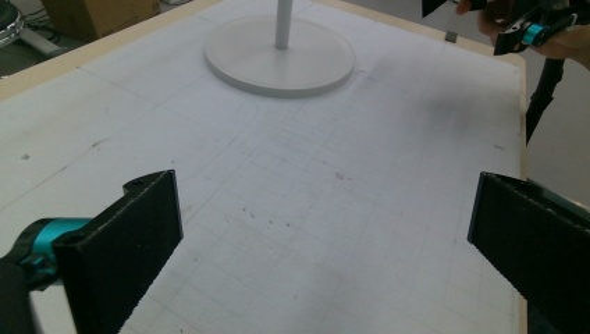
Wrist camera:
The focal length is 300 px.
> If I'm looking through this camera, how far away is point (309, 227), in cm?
24.8 cm.
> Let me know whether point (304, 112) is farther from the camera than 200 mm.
Yes
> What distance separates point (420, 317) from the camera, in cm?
20.9 cm, roughly.
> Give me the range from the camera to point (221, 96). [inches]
13.8 in, roughly.
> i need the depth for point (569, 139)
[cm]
That's 138.2 cm.
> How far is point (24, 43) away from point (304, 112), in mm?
About 1841 mm apart.
